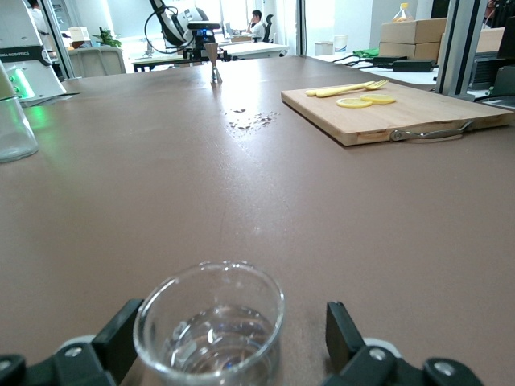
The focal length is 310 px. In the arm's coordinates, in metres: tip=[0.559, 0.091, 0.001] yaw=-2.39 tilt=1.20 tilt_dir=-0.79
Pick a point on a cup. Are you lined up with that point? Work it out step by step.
Cup: at (211, 330)
Spot straight below the gripper: (239, 310)
Offset right in the picture ≈ -0.015 m
Offset up in the picture ≈ -0.010 m
Picture right, in the arm's axes = (cos(yaw), sin(yaw)) = (cos(-2.39), sin(-2.39)) = (-0.731, -0.683)
Picture up, in the arm's axes = (-sin(yaw), cos(yaw)) = (0.683, -0.731)
Move = offset right × picture right + offset up × picture up = -0.015 × (-0.731, -0.683) + (-0.010) × (0.683, -0.731) = (0.004, 0.018) m
Goal = tip + move = (0.559, 0.091) + (0.004, 0.018) = (0.563, 0.109) m
Length of the move = √(0.004² + 0.018²) = 0.018 m
Lined up (within 0.02 m)? 0.018 < 0.02, so yes
